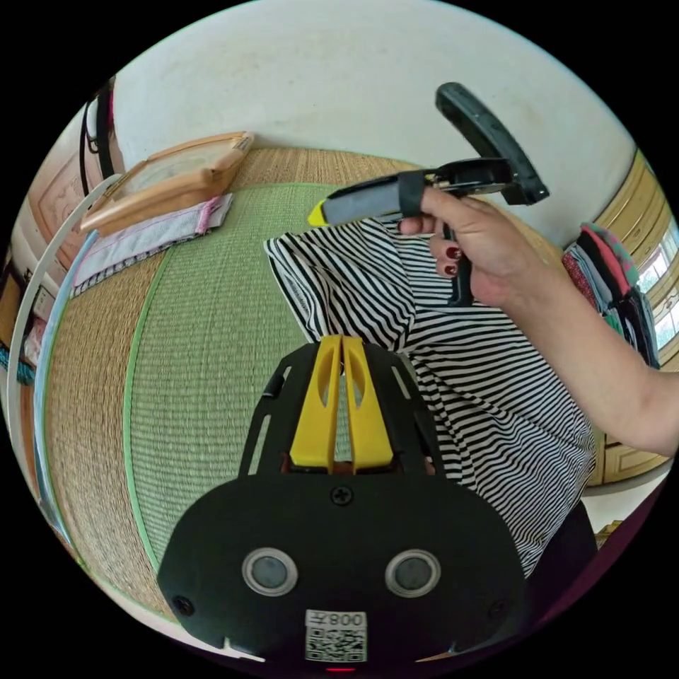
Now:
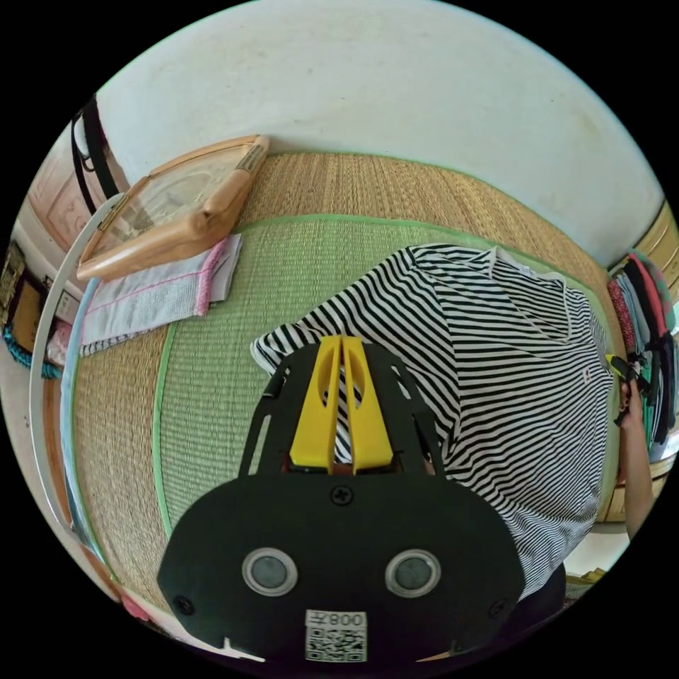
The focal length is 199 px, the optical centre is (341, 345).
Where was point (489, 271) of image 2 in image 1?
moved
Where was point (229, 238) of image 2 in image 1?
[222, 195]
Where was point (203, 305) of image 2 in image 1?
[203, 226]
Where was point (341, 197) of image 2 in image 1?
[309, 174]
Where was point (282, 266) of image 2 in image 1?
[264, 209]
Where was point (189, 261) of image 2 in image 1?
[189, 208]
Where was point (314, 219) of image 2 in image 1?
[288, 185]
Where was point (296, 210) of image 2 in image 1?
[275, 181]
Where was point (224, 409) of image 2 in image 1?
[210, 293]
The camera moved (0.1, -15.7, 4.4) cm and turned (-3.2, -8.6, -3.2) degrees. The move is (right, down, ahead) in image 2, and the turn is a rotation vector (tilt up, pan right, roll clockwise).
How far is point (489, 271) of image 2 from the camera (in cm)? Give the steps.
In image 1: it moved, so can't triangulate
Depth by eye ≈ 26.1 cm
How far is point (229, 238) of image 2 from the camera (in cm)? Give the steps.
In image 1: (222, 195)
Lens distortion: too large to triangulate
Depth by eye ≈ 25.6 cm
